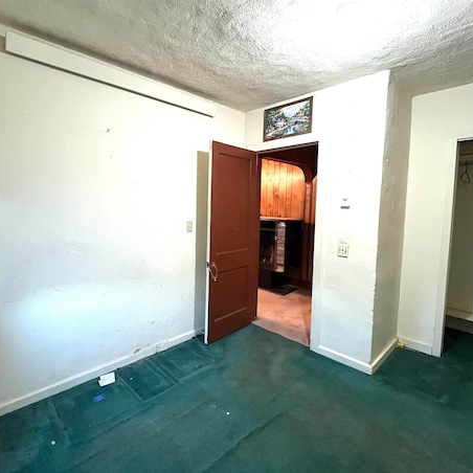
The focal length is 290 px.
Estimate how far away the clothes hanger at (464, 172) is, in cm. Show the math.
Opposite edges: (465, 162), (468, 183)
Physical size: about 23.4 cm
Size in the image = sqrt((468 - 465)^2 + (183 - 162)^2) = 21 px
Depth = focal length * physical size / size in the image = 290 * 23.4 / 21 = 323.1 cm
